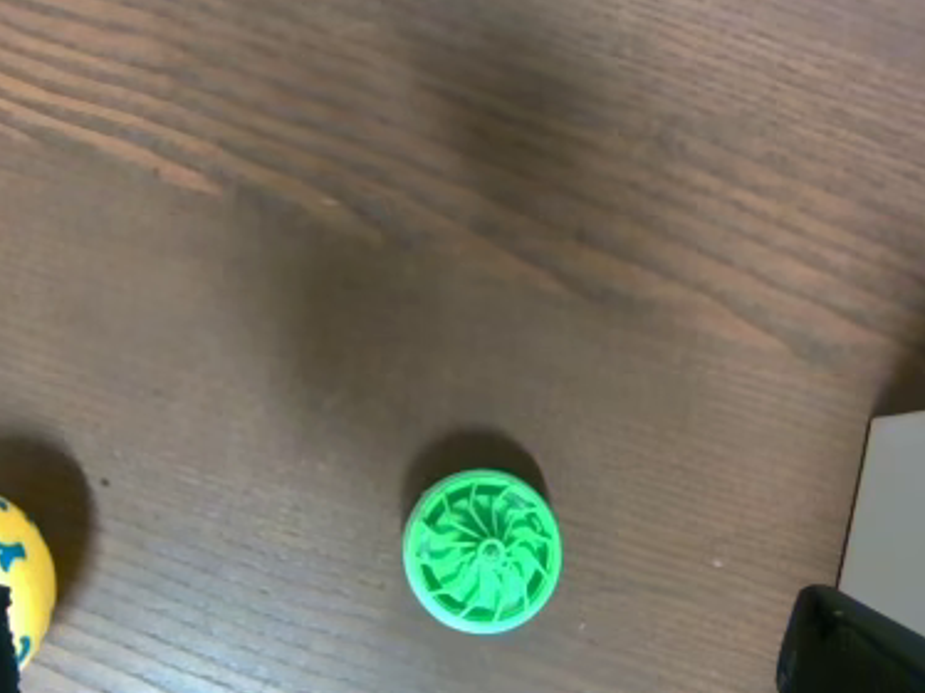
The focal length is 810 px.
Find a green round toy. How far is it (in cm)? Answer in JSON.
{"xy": [483, 543], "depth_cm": 25.7}
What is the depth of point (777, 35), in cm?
33.1
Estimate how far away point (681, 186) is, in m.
0.32
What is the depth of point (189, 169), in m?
0.30
